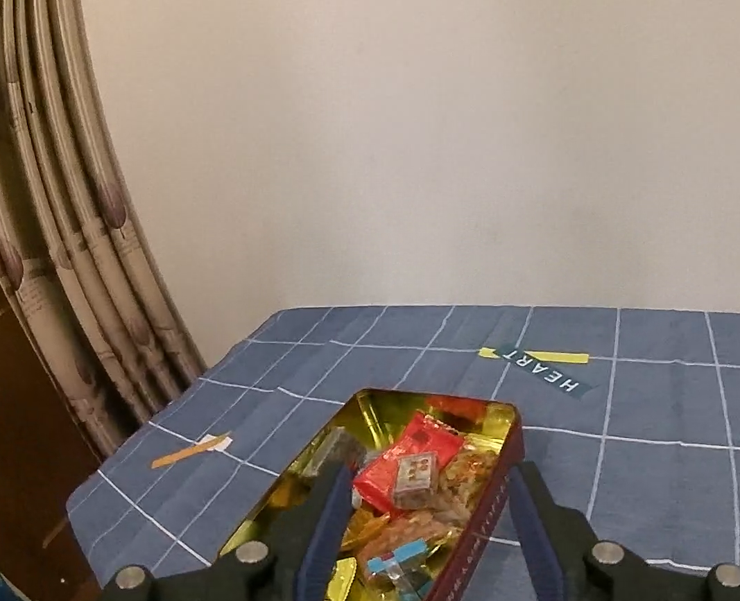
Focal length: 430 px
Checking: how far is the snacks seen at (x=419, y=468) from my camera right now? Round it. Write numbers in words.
Twelve inches.
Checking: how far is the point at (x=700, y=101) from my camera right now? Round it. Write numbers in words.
Thirteen inches.
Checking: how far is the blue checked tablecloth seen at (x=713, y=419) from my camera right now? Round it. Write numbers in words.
Eleven inches.
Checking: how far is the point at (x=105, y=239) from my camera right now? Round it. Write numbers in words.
Forty inches.
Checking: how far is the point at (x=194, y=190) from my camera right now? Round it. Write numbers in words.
Thirty-five inches.
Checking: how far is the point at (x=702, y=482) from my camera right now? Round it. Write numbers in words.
Nine inches.
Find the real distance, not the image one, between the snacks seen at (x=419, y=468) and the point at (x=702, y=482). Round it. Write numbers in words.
Nine inches.
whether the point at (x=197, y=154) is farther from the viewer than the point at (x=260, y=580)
Yes.
